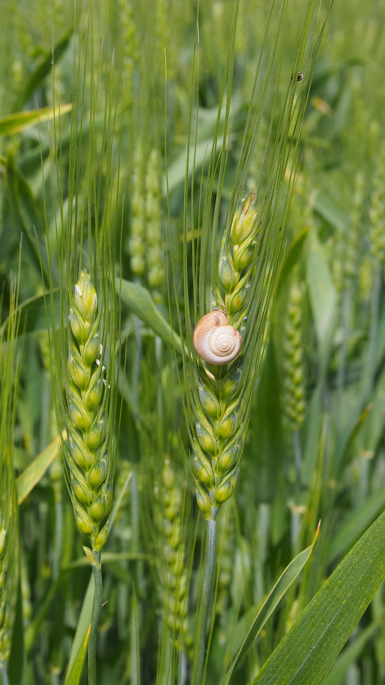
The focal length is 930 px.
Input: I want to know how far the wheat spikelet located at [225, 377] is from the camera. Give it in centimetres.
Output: That's 26.6 cm.
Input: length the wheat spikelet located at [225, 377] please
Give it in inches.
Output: About 3.7 in, I think.
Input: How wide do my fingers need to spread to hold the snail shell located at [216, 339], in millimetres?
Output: Somewhere near 15 mm.
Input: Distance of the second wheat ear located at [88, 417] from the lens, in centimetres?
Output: Somewhere near 26.2 cm.
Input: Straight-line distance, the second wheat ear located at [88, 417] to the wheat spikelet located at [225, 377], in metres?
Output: ~0.040 m
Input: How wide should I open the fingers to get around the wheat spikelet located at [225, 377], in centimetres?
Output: I'd say 1.3 cm.
